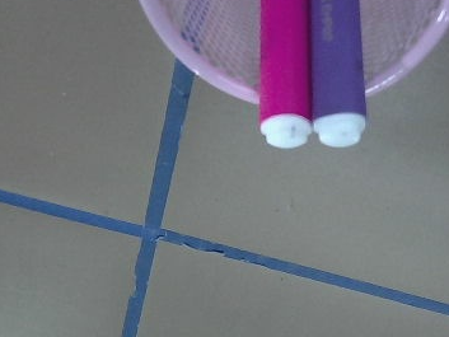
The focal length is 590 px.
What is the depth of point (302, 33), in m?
0.16
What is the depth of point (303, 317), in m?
0.40
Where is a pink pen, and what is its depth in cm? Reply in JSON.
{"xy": [285, 104], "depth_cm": 15.9}
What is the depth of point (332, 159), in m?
0.31
